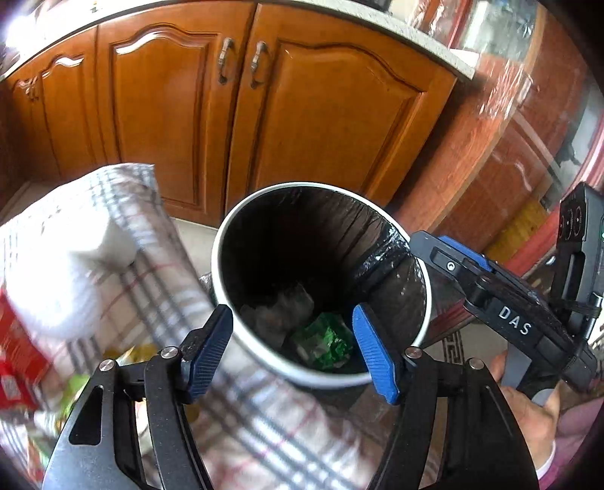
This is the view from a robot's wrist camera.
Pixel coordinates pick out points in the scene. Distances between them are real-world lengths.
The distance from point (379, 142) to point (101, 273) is fifty-seven centimetres.
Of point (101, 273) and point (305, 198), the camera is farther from point (305, 198).
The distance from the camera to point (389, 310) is twenty-four centimetres.
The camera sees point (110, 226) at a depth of twelve centimetres.
